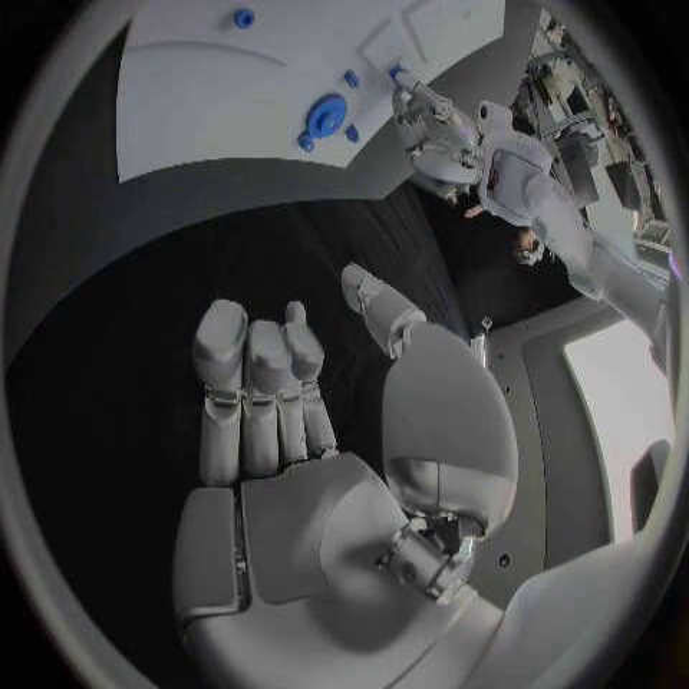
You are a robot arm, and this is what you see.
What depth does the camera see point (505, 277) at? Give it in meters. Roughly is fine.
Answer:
2.35 meters
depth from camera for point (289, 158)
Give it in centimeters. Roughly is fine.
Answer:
24 centimeters
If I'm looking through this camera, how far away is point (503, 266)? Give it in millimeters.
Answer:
2305 millimeters
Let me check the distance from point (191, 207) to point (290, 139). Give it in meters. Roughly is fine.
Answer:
0.15 meters
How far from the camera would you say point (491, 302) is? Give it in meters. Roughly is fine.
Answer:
2.60 meters
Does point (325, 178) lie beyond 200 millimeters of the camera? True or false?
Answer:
True
